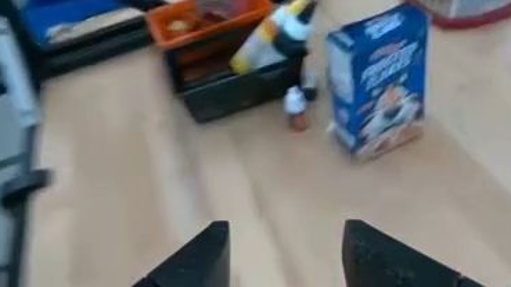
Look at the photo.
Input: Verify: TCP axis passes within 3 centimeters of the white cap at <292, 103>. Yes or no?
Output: No
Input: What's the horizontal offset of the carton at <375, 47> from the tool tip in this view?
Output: Around 9.7 centimeters to the right.
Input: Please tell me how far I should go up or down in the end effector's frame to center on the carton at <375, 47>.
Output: 1.5 centimeters up in the tool frame.
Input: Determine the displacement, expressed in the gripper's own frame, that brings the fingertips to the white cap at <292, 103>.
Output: Shift 4.1 centimeters to the right, 5.0 centimeters down and 35.5 centimeters forward.
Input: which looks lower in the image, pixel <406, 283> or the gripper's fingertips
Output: Pixel <406, 283> is lower in the image.
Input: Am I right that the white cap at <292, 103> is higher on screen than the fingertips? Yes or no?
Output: Yes.
